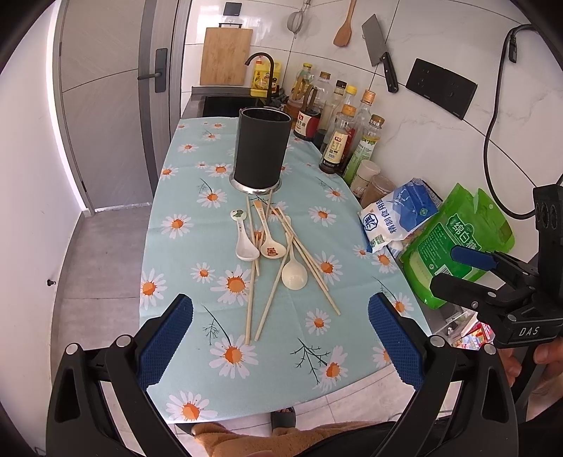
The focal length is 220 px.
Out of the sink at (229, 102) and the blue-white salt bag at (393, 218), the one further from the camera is the sink.
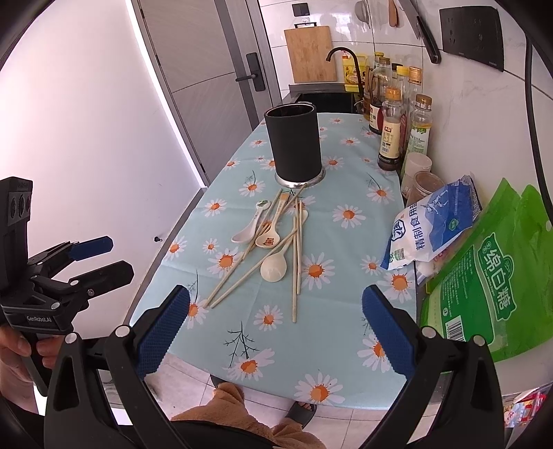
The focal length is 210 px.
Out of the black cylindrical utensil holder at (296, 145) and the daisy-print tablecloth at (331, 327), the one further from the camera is the black cylindrical utensil holder.
